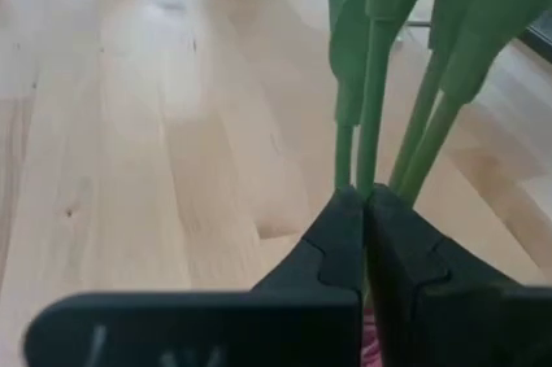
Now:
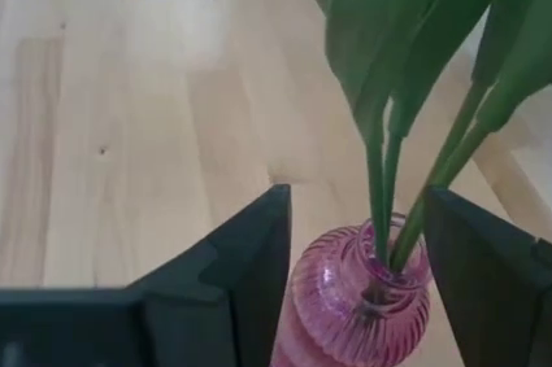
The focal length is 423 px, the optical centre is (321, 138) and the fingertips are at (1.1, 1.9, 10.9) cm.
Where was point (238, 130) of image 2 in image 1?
[221, 181]
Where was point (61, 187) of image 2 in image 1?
[19, 255]
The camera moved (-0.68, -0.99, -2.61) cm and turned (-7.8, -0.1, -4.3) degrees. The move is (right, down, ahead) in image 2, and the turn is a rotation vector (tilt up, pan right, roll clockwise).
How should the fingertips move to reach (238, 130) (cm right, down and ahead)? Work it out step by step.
Same point in image 1: (221, 181)
Lens distortion: small
Without the rotation = (221, 181) rotated by (7.8, 0.1, 4.3) degrees = (221, 116)
Shift in x = 221 - 238 = -17 px
Pixels from centre = 221 - 321 = -100 px
Depth = (focal length * move right - pixels from centre * move ahead) / shift = (423 * (-0.68) - (-100) * (-2.61)) / (-17) = (-287.64 - 261) / (-17) = -548.64 / (-17) = 32.3 cm
Right of the camera = (x - centre x) * depth / focal length = (238 - 321) * 32.3 / 423 = -6.3 cm
Down from the camera = (y - centre y) * depth / focal length = (130 - 138) * 32.3 / 423 = -0.6 cm
Offset = (right, down, depth) - fingertips = (-6.3, -0.6, 32.3) - (1.1, 1.9, 10.9) = (-7.4, -2.5, 21.4) cm
Would closing now pinch that exact spot? no
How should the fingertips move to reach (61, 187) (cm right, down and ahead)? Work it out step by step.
Same point in image 1: (19, 255)
Lens distortion: small
Without the rotation = (19, 255) rotated by (7.8, 0.1, 4.3) degrees = (22, 173)
Shift in x = 22 - 61 = -39 px
Pixels from centre = 22 - 321 = -299 px
Depth = (focal length * move right - pixels from centre * move ahead) / shift = (423 * (-0.68) - (-299) * (-2.61)) / (-39) = (-287.64 - 780.39) / (-39) = -1068.03 / (-39) = 27.4 cm
Right of the camera ≈ -17.0 cm
Down from the camera ≈ 3.2 cm
Offset = (right, down, depth) - fingertips = (-17.0, 3.2, 27.4) - (1.1, 1.9, 10.9) = (-18.1, 1.3, 16.5) cm
Would closing now pinch that exact spot? no
